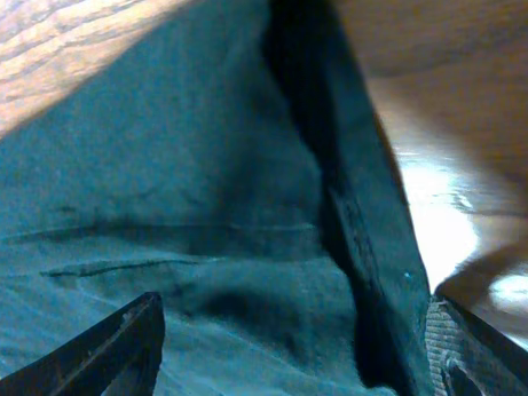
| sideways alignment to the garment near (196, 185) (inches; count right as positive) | -1.2 |
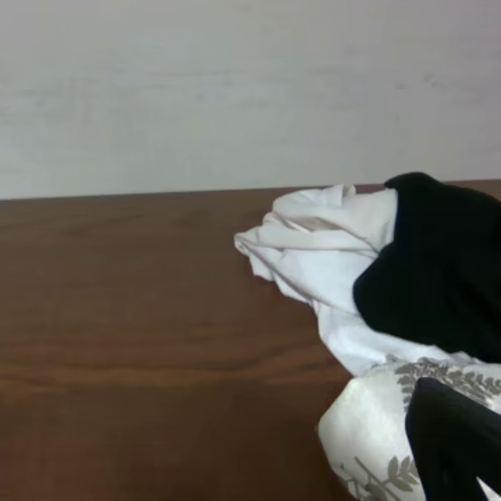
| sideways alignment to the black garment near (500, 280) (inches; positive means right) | 8.8 |
